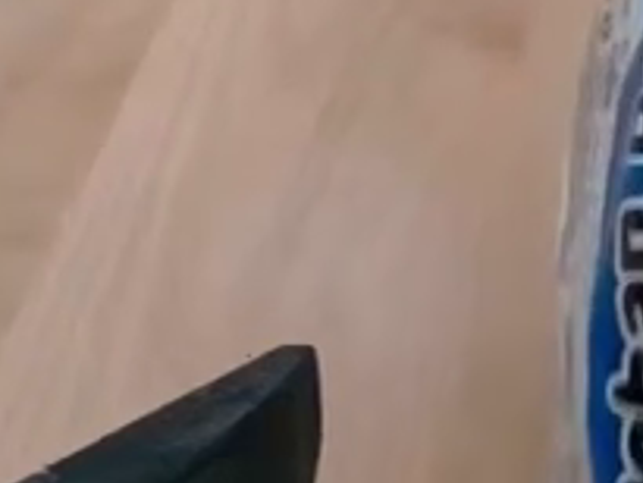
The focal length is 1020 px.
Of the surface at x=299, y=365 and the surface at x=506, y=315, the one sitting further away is the surface at x=506, y=315.
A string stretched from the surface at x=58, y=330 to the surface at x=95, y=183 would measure thirty-eight millimetres.
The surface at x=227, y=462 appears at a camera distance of eighty-seven millimetres.
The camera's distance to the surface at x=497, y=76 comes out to two hundred sixty-four millimetres.
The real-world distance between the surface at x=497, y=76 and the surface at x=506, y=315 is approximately seventy-two millimetres.
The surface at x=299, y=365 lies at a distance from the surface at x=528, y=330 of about one hundred twenty-five millimetres.
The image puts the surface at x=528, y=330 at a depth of two hundred twenty millimetres.
